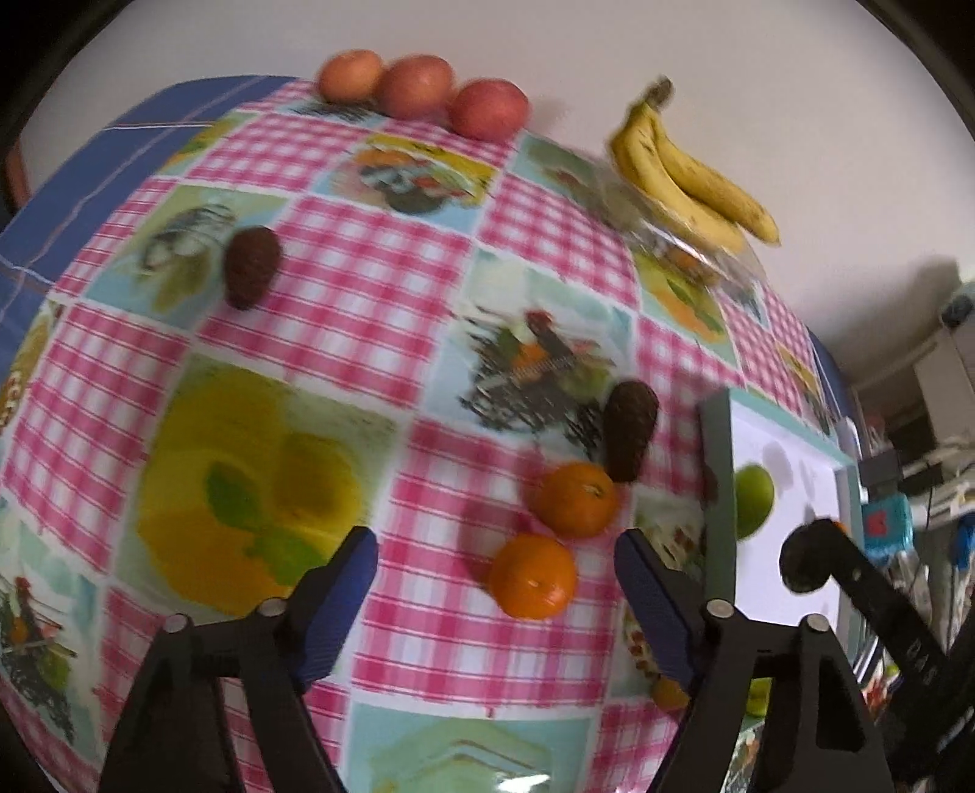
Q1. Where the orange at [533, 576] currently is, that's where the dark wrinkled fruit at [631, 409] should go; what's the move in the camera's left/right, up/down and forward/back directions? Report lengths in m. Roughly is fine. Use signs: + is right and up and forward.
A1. (-0.05, -0.07, -0.05)

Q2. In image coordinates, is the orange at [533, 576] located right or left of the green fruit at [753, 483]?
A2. left

